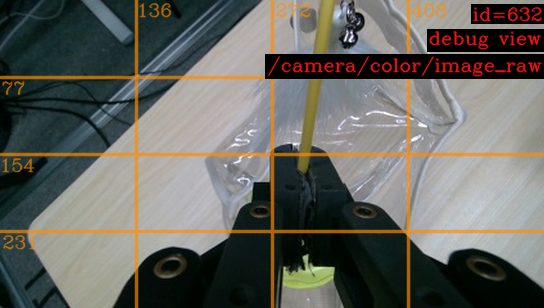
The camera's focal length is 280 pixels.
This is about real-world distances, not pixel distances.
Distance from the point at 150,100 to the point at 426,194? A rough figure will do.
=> 112 centimeters.
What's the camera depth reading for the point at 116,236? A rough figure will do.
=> 40 centimeters.
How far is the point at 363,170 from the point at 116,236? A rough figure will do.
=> 37 centimeters.
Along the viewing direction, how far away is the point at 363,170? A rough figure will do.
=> 38 centimeters.
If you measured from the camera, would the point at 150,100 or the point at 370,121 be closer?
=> The point at 370,121.
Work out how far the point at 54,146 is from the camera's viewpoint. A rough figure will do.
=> 119 centimeters.
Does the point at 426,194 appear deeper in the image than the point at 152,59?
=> No.
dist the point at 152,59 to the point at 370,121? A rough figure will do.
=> 114 centimeters.
